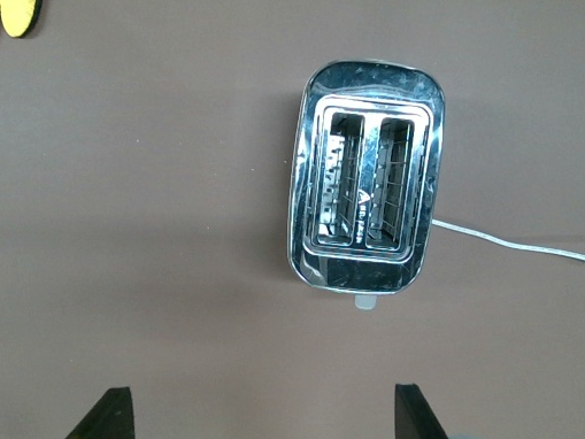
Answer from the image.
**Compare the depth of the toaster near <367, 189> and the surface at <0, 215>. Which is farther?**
The surface at <0, 215> is deeper.

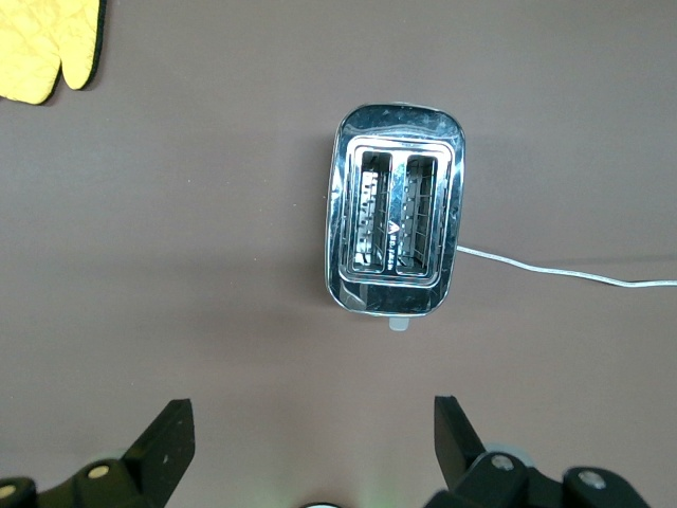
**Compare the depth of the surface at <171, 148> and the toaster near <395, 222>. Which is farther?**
The surface at <171, 148> is deeper.

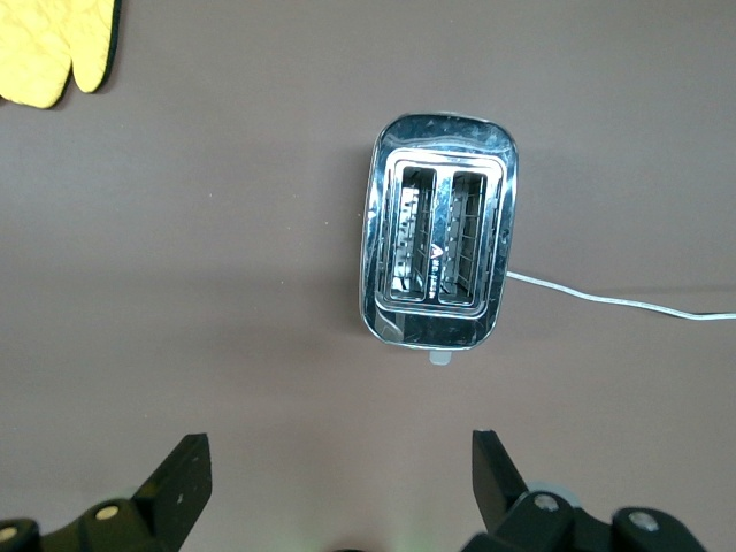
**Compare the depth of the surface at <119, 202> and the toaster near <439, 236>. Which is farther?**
The surface at <119, 202> is deeper.

